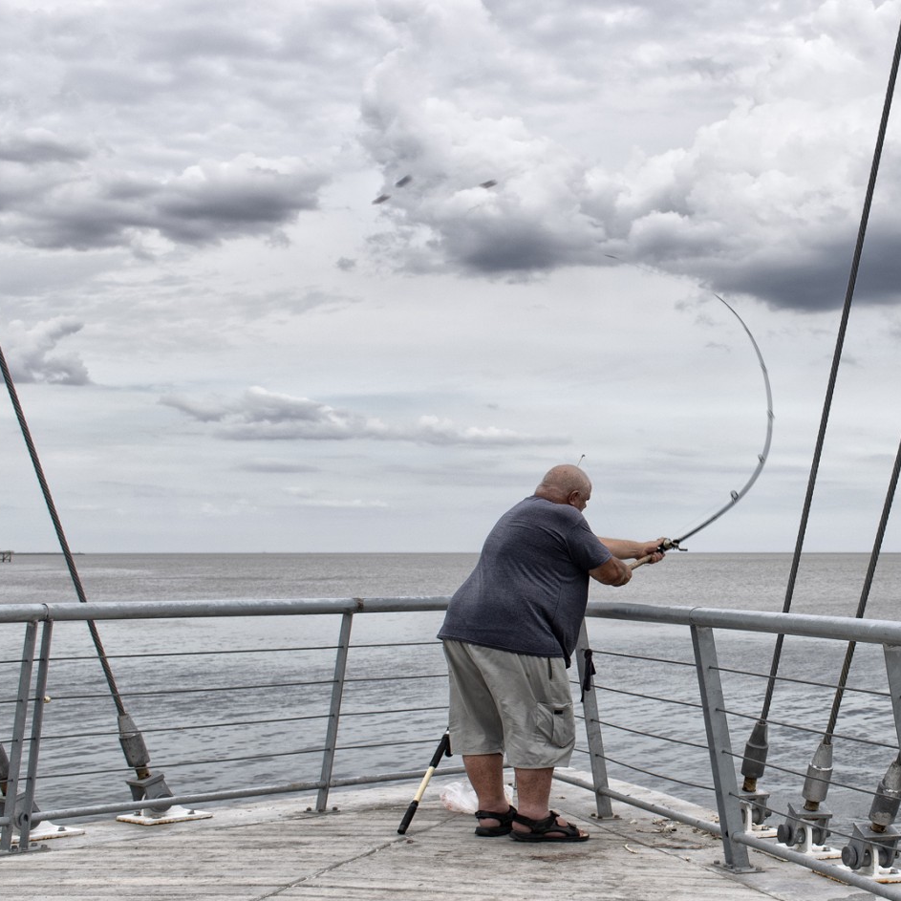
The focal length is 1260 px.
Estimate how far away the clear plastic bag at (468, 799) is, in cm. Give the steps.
Edge pixels: (438, 795), (514, 801)
Actual span ≈ 32.8 cm
Span in pixels = √((514 − 438)² + (801 − 795)²) = 76 px
Distance = focal length × actual span ÷ span in pixels = 1260 × 32.8 ÷ 76 = 543.8 cm
